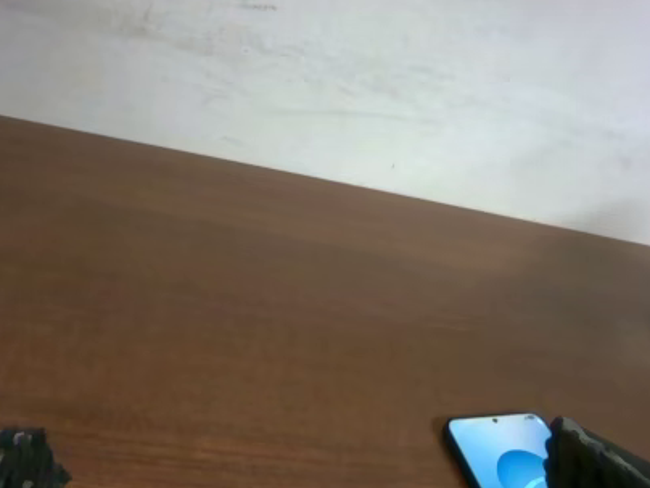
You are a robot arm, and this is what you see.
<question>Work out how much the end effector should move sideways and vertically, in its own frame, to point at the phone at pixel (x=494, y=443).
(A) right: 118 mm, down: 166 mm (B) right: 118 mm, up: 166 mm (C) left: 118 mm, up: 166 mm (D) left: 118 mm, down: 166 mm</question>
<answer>(A) right: 118 mm, down: 166 mm</answer>
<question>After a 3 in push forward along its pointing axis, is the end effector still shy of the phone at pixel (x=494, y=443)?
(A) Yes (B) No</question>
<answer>(A) Yes</answer>
